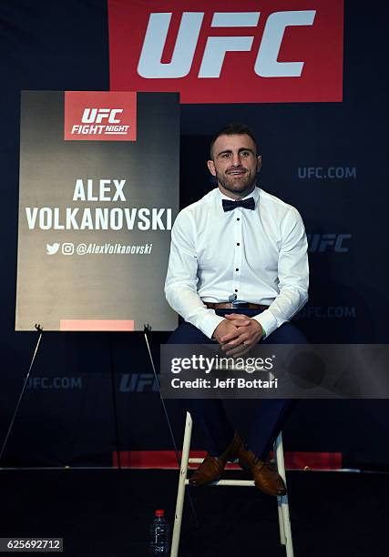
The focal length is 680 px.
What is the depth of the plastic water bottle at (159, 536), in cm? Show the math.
Endpoints: (159, 509), (159, 556)
Actual size ≈ 18.8 cm
Size in the image = 556 - 509 = 47 px
Depth = focal length * actual size / size in the image = 680 * 18.8 / 47 = 272.0 cm
